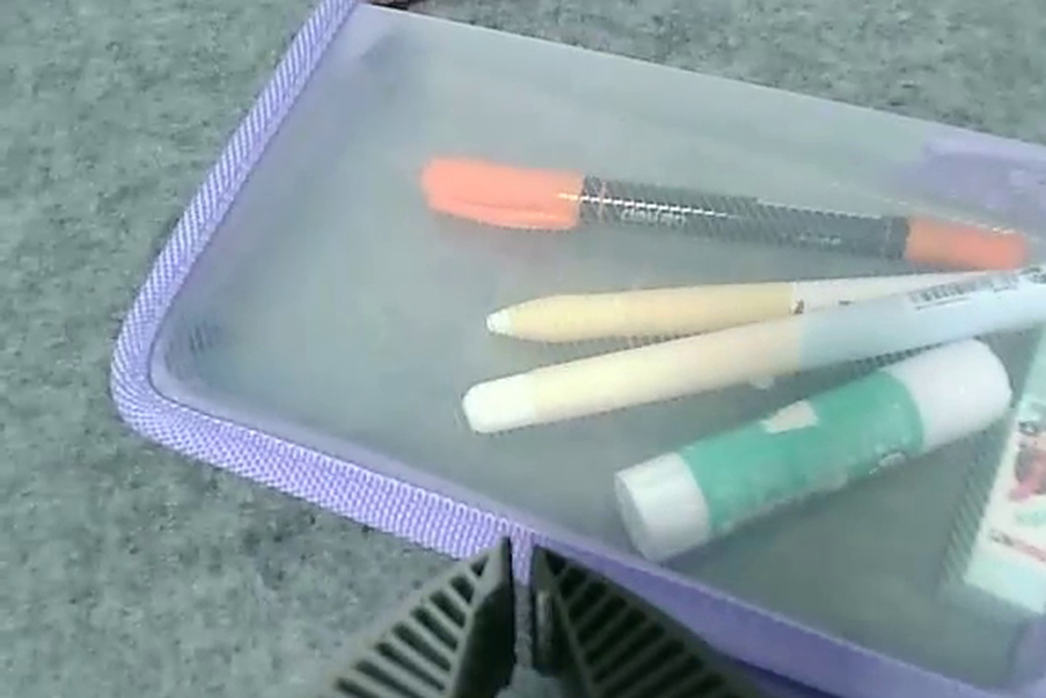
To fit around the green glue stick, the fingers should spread 1.9 cm.
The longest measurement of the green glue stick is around 8.4 cm.
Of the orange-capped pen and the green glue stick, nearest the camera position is the green glue stick.
